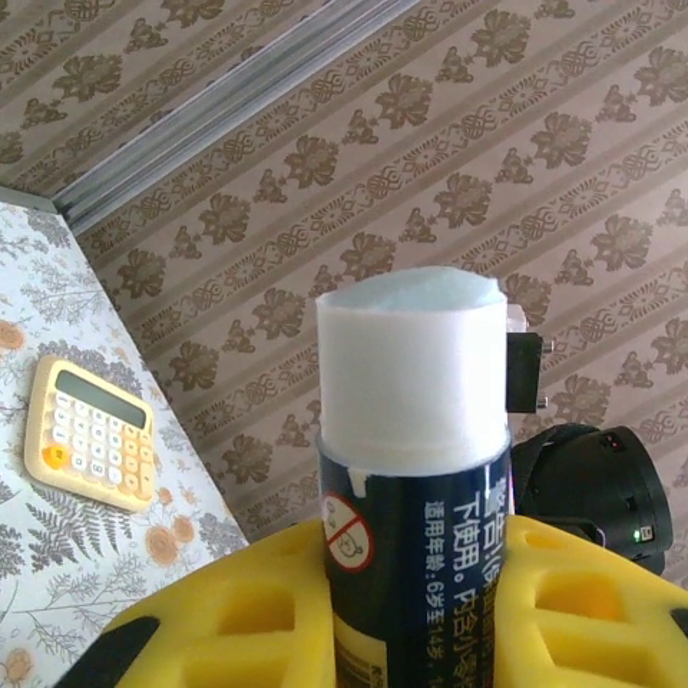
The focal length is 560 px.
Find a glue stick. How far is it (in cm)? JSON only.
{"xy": [413, 340], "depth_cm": 6.2}
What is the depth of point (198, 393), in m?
0.735
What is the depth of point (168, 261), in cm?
73.2
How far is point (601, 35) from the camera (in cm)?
64.9
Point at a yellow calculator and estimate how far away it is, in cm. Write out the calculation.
Pixel: (88, 429)
Edge pixels: (28, 413), (154, 453)
Apparent size = √((154 − 28)² + (453 − 413)²) = 132 px
Real size ≈ 12.2 cm
Distance = focal length × real size / apparent size = 560 × 12.2 / 132 = 51.8 cm
